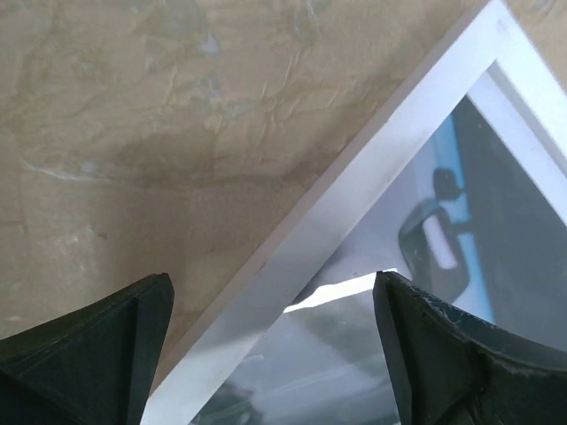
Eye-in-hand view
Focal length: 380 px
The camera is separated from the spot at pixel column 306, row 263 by 16 cm.
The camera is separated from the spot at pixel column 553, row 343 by 21 cm.
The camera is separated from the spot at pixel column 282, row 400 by 17 cm.
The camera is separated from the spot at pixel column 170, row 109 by 16 cm.
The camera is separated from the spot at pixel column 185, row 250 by 16 cm.
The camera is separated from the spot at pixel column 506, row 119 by 19 cm.
